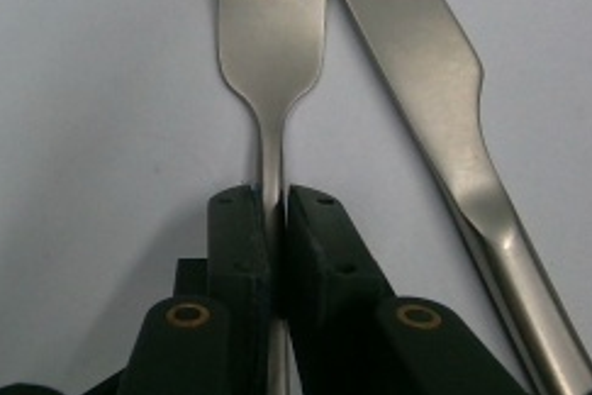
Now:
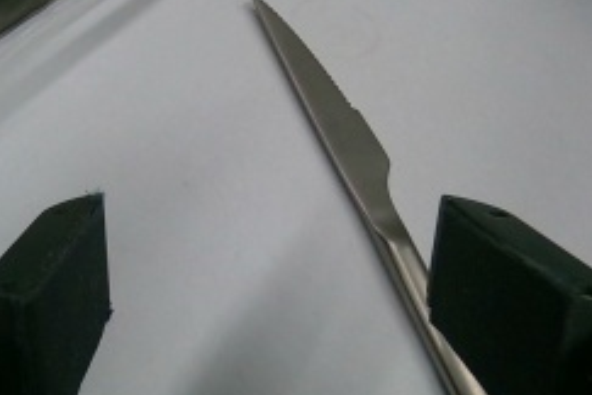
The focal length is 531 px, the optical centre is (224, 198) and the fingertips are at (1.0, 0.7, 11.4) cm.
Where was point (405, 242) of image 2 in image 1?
[510, 227]
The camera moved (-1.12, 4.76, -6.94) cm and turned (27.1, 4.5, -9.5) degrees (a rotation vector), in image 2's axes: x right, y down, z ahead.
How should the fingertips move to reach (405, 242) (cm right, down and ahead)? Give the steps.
Match in image 1: (510, 227)
Lens distortion: small
Without the rotation = (510, 227) rotated by (-27.1, -4.5, 9.5) degrees = (470, 553)
Parallax in y = 553 − 242 = 311 px
Pixels from centre = 553 − 198 = 355 px
Depth = (focal length × move down − pixels from centre × move ahead) / parallax = (531 × 4.76 − 355 × (-6.94)) / 311 = (2527.56 − (-2463.7)) / 311 = 4991.26 / 311 = 16.0 cm
Right of the camera = (x − centre x) × depth / focal length = (405 − 224) × 16.0 / 531 = 5.5 cm
Down from the camera = (y − centre y) × depth / focal length = (242 − 198) × 16.0 / 531 = 1.3 cm
Offset = (right, down, depth) − fingertips = (5.5, 1.3, 16.0) − (1.0, 0.7, 11.4) = (4.5, 0.6, 4.6) cm
Between the fingers? no
